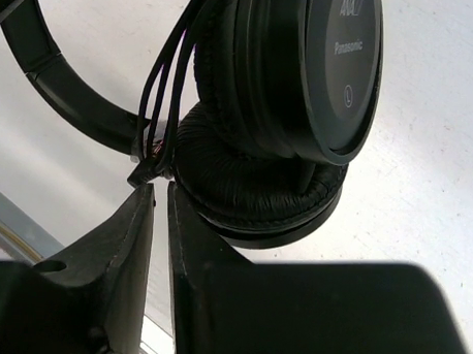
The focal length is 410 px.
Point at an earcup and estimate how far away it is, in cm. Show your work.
Pixel: (244, 194)
Edge pixels: (175, 151), (321, 213)
Size in the image = sqrt((321 - 175)**2 + (213 - 151)**2) = 159 px
Real size ~ 5.9 cm
Distance = focal length * real size / size in the image = 410 * 5.9 / 159 = 15.2 cm
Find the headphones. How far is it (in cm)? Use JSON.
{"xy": [281, 24], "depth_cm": 11.1}
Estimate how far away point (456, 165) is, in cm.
36.1
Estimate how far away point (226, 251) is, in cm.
8.6
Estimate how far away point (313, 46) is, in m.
0.114
